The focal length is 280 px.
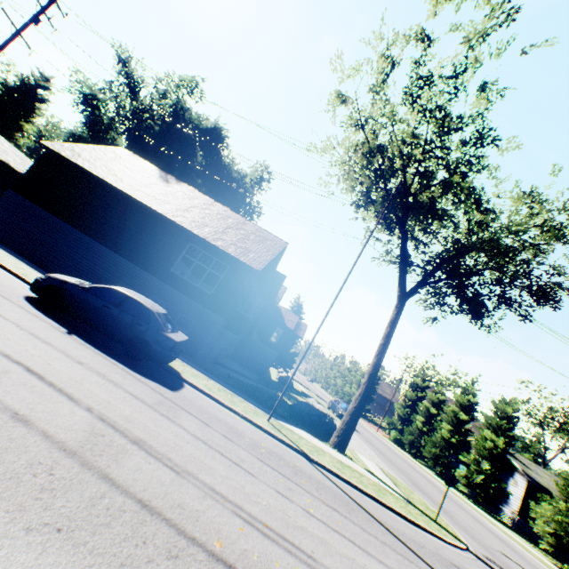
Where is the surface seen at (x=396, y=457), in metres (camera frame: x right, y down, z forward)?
(10.06, 15.58, 25.64)

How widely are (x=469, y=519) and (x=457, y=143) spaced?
21461mm

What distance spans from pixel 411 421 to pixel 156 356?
45407 mm

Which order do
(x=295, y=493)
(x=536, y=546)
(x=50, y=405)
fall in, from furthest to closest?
(x=536, y=546)
(x=295, y=493)
(x=50, y=405)

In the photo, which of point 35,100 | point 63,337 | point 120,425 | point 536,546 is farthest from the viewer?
point 35,100

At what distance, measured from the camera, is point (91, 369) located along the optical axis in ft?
20.6

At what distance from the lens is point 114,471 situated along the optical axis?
3727 mm

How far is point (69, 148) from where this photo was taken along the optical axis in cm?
1900

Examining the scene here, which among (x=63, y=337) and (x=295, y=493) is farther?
(x=63, y=337)

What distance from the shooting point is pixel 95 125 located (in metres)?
37.4

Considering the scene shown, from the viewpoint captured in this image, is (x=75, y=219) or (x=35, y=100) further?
(x=35, y=100)

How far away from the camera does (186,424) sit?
21.1ft

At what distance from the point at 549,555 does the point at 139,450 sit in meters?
34.3

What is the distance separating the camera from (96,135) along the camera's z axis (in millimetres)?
39156

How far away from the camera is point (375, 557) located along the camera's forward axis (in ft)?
18.4

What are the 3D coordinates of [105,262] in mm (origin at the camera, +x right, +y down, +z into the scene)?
(-10596, -1288, 16828)

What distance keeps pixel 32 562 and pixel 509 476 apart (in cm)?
3966

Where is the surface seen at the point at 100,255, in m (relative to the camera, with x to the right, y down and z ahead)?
(-10.90, -1.72, 16.89)

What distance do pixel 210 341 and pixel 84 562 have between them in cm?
1588

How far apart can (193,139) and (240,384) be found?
38038 mm

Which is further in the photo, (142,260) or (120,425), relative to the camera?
(142,260)

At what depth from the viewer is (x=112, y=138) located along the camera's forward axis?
40250 mm

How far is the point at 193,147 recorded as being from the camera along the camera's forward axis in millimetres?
40969
